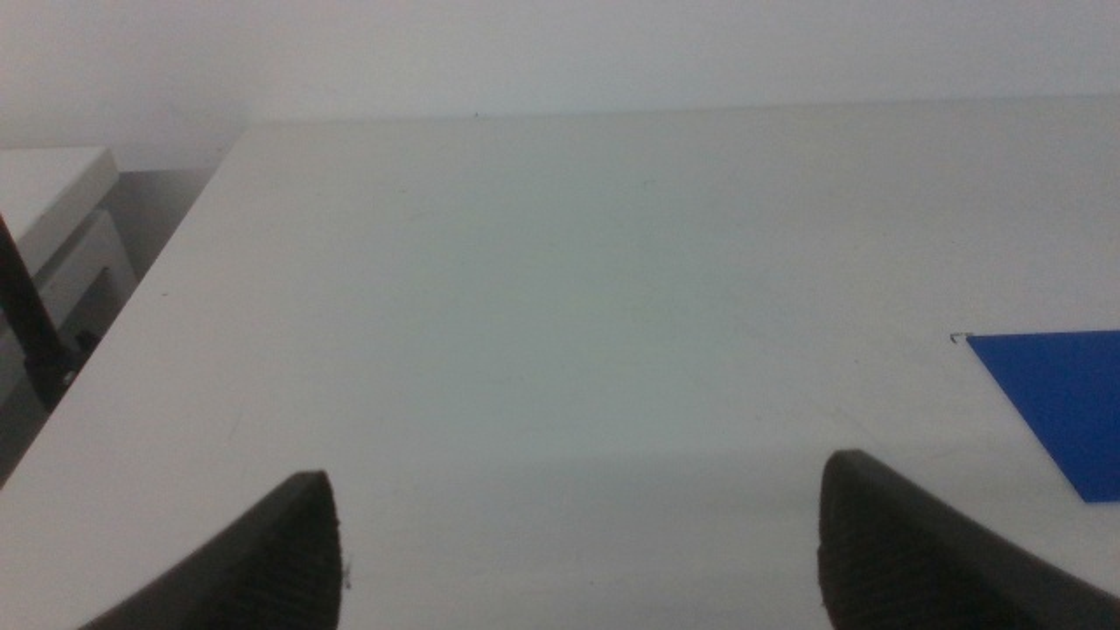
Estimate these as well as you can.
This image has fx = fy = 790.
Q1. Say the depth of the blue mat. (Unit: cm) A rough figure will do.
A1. 34 cm.

